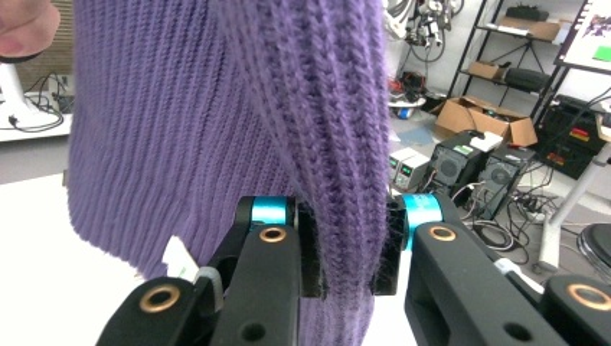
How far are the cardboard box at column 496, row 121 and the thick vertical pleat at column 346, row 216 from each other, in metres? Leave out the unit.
2.542
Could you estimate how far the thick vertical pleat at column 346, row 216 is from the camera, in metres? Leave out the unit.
0.082
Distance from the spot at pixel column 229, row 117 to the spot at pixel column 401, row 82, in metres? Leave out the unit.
3.140
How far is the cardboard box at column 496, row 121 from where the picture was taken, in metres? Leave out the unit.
2.205
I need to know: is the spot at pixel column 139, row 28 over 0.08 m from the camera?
Yes
